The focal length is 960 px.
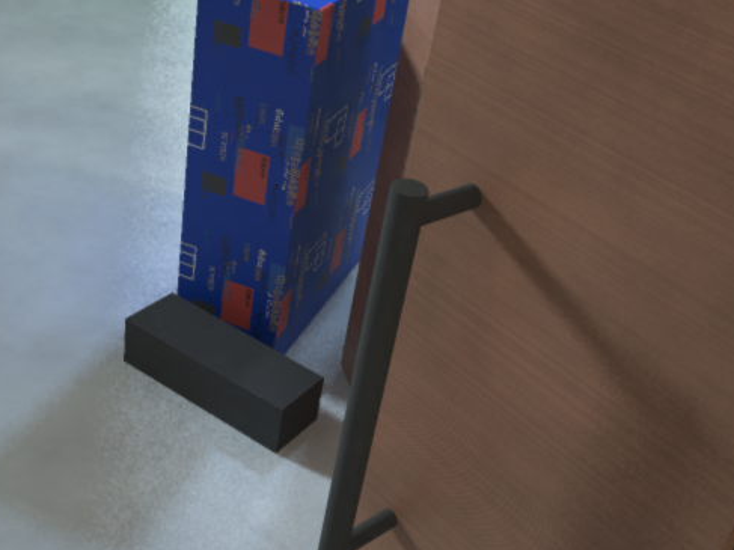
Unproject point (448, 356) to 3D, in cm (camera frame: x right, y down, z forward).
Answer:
(2.8, 2.8, 32.6)

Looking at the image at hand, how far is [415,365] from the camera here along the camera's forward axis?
1.115ft

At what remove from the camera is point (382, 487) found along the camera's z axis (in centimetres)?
37.4

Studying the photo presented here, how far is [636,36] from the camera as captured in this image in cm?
24.1

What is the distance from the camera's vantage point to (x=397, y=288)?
0.286 meters

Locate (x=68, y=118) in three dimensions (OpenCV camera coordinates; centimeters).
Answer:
(-24.1, -12.7, 79.5)

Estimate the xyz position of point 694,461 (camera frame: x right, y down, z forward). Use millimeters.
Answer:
(91, 52, 262)

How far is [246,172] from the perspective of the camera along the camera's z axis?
50.9 centimetres

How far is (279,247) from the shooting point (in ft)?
1.720

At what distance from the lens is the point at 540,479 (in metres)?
0.309

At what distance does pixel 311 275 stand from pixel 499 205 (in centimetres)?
30.0

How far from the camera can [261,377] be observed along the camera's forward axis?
51.6 centimetres

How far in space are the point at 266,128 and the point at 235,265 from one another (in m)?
0.087

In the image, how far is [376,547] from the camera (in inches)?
15.30
